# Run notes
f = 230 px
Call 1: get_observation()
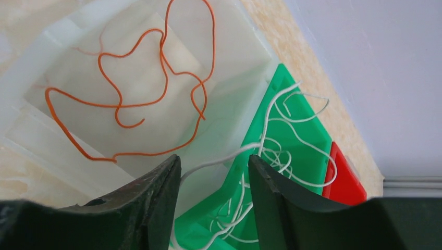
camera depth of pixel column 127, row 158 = 181 millimeters
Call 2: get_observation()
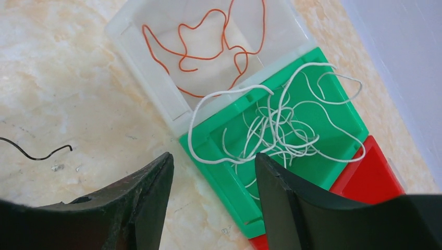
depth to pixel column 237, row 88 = 194 millimeters
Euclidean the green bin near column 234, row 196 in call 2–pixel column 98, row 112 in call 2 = 152 millimeters
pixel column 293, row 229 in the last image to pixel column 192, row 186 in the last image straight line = 172 millimeters
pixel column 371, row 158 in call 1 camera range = 614 millimeters
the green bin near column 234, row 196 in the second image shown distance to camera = 211 millimeters
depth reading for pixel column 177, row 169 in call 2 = 235 millimeters
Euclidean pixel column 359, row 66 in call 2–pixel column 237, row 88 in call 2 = 355 millimeters
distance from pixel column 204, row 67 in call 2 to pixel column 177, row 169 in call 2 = 124 millimeters
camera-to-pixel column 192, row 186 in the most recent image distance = 238 millimeters
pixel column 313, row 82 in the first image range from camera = 447 millimeters
